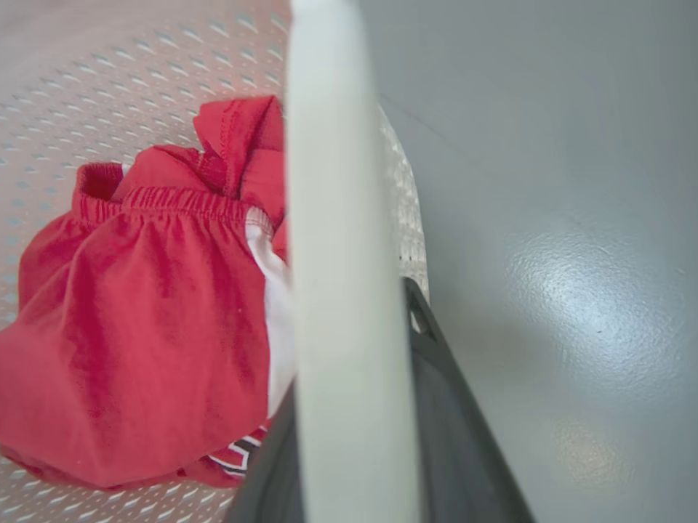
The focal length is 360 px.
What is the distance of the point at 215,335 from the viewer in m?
0.144

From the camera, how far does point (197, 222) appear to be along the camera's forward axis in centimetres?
15.1

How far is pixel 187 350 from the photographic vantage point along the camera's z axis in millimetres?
143

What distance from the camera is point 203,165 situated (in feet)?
0.538

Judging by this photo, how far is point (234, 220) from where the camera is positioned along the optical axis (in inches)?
6.07

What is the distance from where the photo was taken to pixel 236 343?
14.9cm

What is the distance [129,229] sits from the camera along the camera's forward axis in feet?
0.509

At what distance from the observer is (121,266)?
0.498 ft

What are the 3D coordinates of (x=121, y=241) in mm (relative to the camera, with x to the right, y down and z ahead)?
(-96, -8, 154)

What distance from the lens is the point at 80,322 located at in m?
0.146

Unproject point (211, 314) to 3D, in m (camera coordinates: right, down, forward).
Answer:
(-0.055, 0.021, 0.144)

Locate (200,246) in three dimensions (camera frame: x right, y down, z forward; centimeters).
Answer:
(-6.0, -0.6, 14.8)
